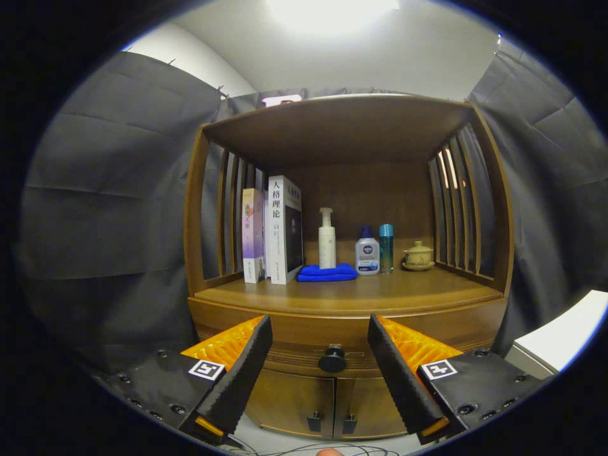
Question: Depth-wise, which is further back, the countertop at (x=358, y=292) or the lidded cup at (x=418, y=256)?
Answer: lidded cup

Question: What's the distance from my viewpoint to the small blue-capped bottle at (x=367, y=251) (centimeters)?
Answer: 49.1

Question: Which sits further from the lens, the folded blue cloth at (x=327, y=273) or the spot at (x=461, y=306)?
Answer: folded blue cloth at (x=327, y=273)

Question: Camera distance of the white pump bottle at (x=327, y=239) (centimeters)?
Answer: 51.9

